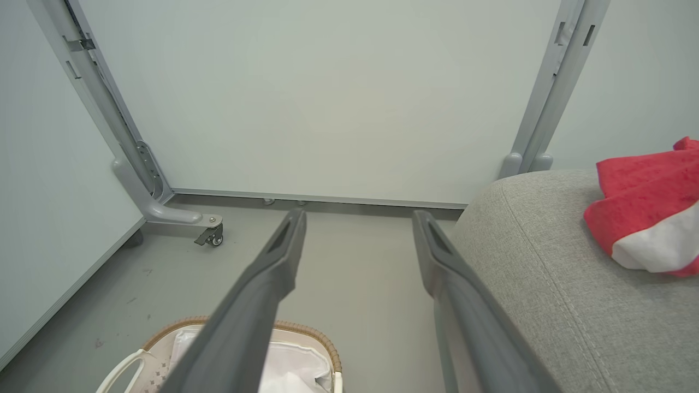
Find the depth of the garment at 644,196. Roughly is fine. Reply in plain English.
Answer: Approximately 208 mm.
Could you work out the distance between the garment at 644,196 and the point at 445,18? Roughly is fine. Reply in plain English.
Answer: Somewhere around 435 mm.
Which lies at a shorter distance from the camera: the point at 579,152 or the seat at 545,261? Reply in plain English.
Answer: That would be the seat at 545,261.
Tell me the distance between the camera and the point at 403,87. Roughly is fine. Reply in plain English.
Answer: Somewhere near 565 mm.
